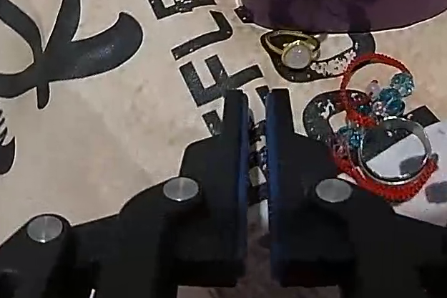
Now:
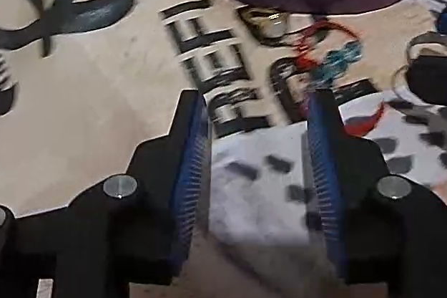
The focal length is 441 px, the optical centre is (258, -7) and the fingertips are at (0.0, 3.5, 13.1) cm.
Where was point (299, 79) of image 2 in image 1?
[341, 118]
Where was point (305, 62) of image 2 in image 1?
[348, 96]
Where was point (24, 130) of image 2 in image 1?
[24, 192]
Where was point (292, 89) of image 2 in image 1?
[334, 132]
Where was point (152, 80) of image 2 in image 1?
[165, 140]
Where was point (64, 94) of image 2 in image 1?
[65, 152]
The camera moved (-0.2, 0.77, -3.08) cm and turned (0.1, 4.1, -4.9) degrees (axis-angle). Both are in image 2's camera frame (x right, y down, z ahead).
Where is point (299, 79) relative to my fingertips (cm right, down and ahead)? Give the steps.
Same point in image 1: (341, 118)
Lens distortion: small
Without the rotation = (341, 118) rotated by (-0.1, -4.1, 4.9) degrees = (298, 123)
Disparity in y = 123 - 79 = 44 px
Pixels from centre = 123 - (-7) = 130 px
Depth = (focal length * move down - pixels from centre * move ahead) / disparity = (441 * 0.77 - 130 * (-3.08)) / 44 = (339.57 - (-400.4)) / 44 = 739.97 / 44 = 16.8 cm
Right of the camera = (x - centre x) * depth / focal length = (299 - 258) * 16.8 / 441 = 1.6 cm
Down from the camera = (y - centre y) * depth / focal length = (79 - (-7)) * 16.8 / 441 = 3.3 cm
From the fingertips = (right, down, depth) - fingertips = (1.6, 3.3, 16.8) - (0.0, 3.5, 13.1) = (1.6, -0.2, 3.7) cm
Would closing now pinch that exact spot? no
